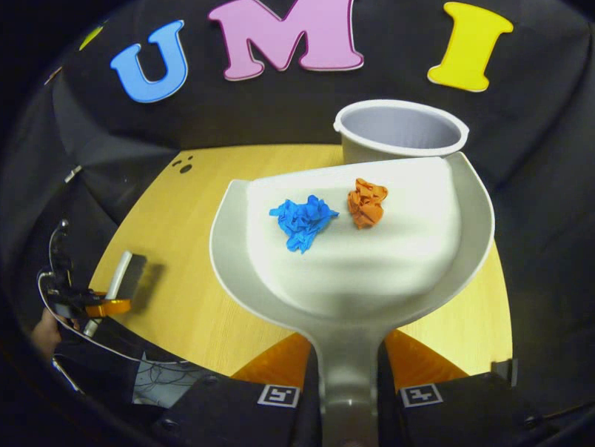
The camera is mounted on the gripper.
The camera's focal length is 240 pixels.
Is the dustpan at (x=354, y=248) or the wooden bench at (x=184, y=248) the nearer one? dustpan
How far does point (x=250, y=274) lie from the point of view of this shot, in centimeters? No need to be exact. 17
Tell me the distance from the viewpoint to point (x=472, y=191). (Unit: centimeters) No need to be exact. 12
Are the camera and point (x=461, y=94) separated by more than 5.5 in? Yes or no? yes
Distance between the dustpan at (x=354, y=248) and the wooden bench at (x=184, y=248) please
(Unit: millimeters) 416
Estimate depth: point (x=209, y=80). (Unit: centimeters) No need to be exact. 42
